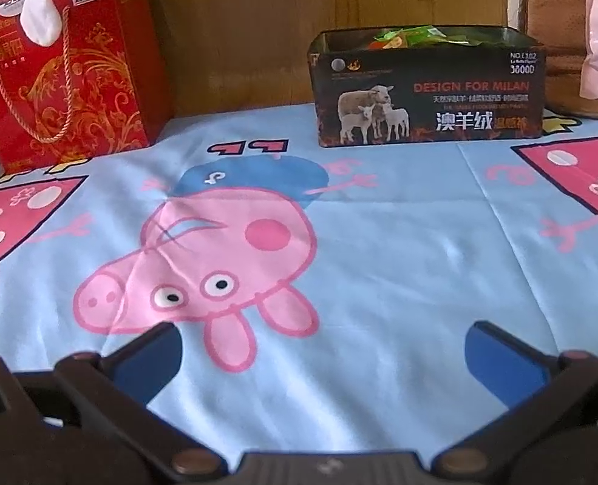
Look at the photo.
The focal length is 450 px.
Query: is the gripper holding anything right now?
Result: no, nothing
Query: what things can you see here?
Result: a red bag, a black box, a blue cartoon sheet, gripper fingers
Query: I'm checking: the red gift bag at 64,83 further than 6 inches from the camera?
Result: yes
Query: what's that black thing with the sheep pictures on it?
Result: it's an open box with some colorful stuff inside.
